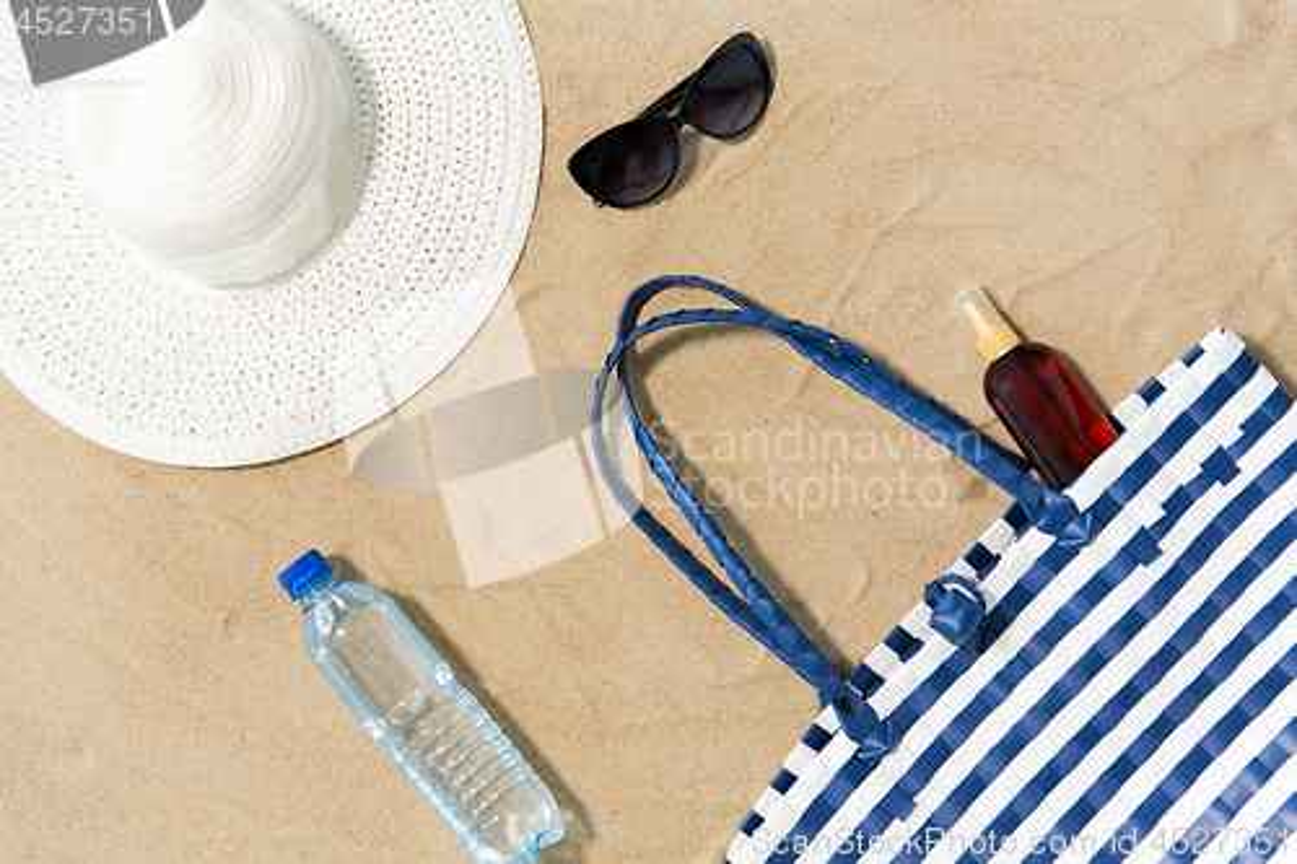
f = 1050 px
### Determine whether the plastic water bottle is positioned at a distance of less than 1000 mm from the camera.
yes

### Work out how far the sunglasses lens @ (629,162) is from the camera's viewpoint.
626 mm

### Please tell me the depth of the black sunglasses as seen from the camera.
623 mm

### How far back from the lens is pixel (24,317)?
601 mm

